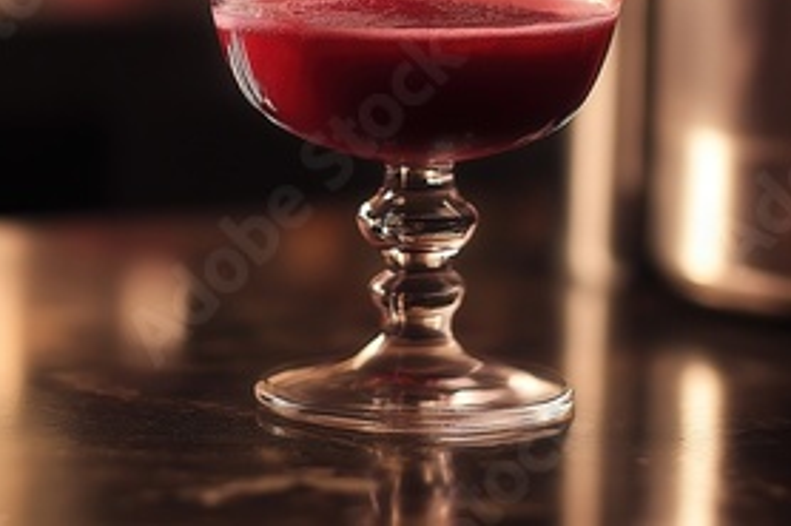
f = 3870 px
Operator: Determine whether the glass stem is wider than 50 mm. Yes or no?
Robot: no
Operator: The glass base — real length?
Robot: 72 mm
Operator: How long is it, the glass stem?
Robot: 41 mm
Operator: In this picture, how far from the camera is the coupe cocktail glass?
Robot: 876 mm
